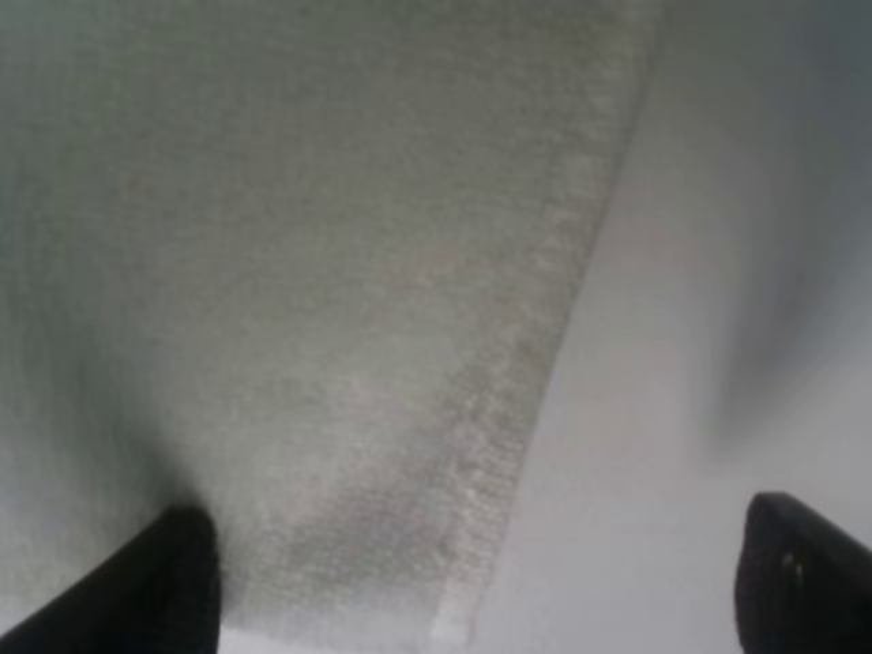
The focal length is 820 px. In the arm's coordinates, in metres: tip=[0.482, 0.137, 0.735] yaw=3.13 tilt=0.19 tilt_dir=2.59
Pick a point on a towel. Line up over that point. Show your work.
Towel: at (300, 273)
Spot straight below the gripper: (461, 516)
Offset right in the image: about -0.021 m
Offset up in the image: about 0.041 m
Image right, in the arm's axes = (cos(yaw), sin(yaw)) = (cos(3.13), sin(3.13)) = (-1.000, 0.012)
Image up, in the arm's axes = (-sin(yaw), cos(yaw)) = (-0.012, -1.000)
Move = offset right * image right + offset up * image up = -0.021 * (-1.000, 0.012) + 0.041 * (-0.012, -1.000) = (0.021, -0.041) m
Goal = tip + move = (0.482, 0.137) + (0.021, -0.041) = (0.503, 0.096) m
Distance to move = sqrt(0.021^2 + (-0.041)^2) = 0.046 m
Already lined up (within 0.02 m)? 0.046 >= 0.02, so no
